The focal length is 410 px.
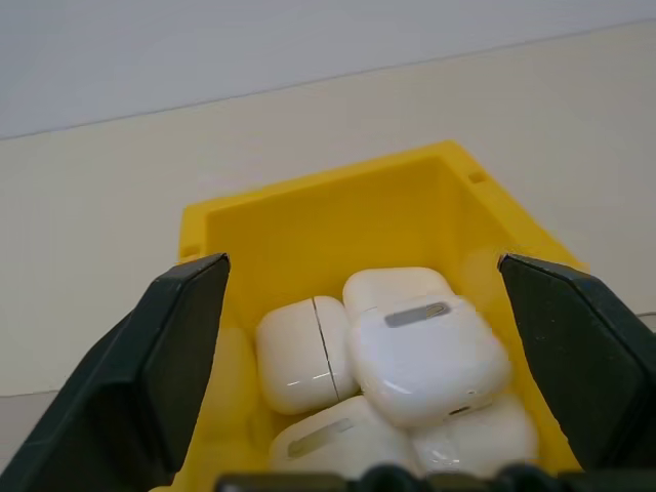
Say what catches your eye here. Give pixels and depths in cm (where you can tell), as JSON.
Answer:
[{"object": "bin", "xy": [306, 211]}, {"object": "white case", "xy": [425, 353], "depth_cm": 13.4}]

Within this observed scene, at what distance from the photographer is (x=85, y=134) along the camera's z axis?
1.472 feet

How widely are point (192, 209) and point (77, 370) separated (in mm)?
108

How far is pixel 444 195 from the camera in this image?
17.0cm

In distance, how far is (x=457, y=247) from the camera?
170 mm

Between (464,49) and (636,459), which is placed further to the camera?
(464,49)

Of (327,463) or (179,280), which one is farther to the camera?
(327,463)

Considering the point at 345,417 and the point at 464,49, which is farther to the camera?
the point at 464,49

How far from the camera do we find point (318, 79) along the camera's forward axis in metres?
0.44

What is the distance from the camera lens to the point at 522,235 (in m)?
0.13

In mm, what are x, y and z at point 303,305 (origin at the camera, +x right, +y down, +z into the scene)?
(-10, 25, 174)

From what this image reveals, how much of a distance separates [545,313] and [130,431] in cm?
8.0

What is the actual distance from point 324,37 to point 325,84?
4.8 centimetres

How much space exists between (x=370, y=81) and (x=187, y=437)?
0.41 m

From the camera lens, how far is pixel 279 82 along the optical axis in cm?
44.4

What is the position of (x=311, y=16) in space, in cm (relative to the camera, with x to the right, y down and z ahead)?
(-1.7, -23.9, 41.2)

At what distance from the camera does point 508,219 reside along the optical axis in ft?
0.43

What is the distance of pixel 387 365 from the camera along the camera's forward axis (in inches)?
5.30
